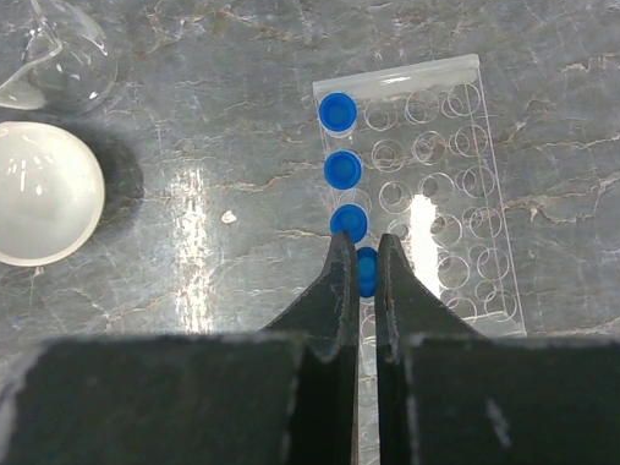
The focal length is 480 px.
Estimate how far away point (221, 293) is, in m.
0.242
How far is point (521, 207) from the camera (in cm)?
24.9
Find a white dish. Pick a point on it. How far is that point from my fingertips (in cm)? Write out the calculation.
Where the fingertips would meet: pixel (371, 246), depth ≈ 14.9 cm
White dish: pixel (47, 190), depth ≈ 22.4 cm
Forward = object depth − fingertip depth = 22.4 − 14.9 = 7.5 cm
Right of the fingertips ≈ -15.5 cm
Down from the fingertips ≈ -1.6 cm
Total distance = √(forward² + right² + down²) = √(7.5² + (-15.5)² + (-1.6)²) = 17.3 cm
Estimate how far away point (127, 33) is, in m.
0.239
